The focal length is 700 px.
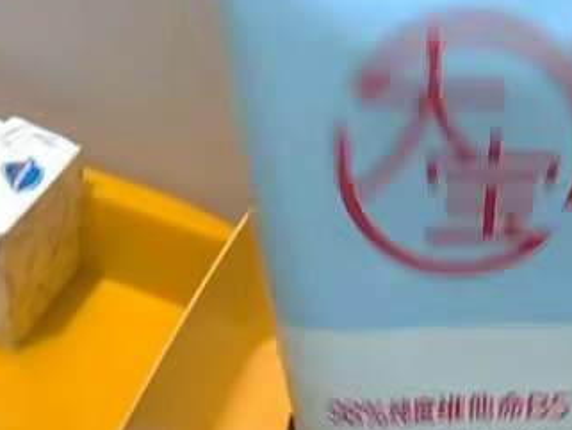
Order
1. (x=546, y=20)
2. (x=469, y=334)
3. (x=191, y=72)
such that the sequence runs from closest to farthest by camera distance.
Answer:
(x=546, y=20) < (x=469, y=334) < (x=191, y=72)

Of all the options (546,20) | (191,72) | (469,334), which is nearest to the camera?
(546,20)

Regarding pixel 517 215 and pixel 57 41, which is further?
pixel 57 41

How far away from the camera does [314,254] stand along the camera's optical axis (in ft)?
0.290

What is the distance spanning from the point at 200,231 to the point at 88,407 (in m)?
0.105

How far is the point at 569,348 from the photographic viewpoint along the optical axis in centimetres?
9.1

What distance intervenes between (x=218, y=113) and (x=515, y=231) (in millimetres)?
258

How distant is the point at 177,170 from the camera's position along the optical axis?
365 millimetres

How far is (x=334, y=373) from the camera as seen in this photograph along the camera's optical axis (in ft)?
0.328

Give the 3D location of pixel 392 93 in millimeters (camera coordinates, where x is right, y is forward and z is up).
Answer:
(11, 75, 13)

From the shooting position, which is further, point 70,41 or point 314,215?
point 70,41

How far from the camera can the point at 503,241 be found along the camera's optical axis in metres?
0.082

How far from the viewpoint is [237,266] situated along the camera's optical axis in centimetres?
30.8

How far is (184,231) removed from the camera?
357 mm

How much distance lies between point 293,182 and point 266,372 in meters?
0.310

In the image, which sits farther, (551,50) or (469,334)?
(469,334)

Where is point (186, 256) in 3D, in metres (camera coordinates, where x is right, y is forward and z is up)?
(-0.050, 0.369, -0.022)

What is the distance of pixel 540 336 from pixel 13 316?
309mm

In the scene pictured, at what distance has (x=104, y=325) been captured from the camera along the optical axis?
0.389 metres

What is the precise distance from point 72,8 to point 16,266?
0.113 metres

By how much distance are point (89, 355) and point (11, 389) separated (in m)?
0.039

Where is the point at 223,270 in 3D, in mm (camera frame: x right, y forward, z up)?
(-24, 290, -23)

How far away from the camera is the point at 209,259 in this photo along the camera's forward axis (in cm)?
36.4
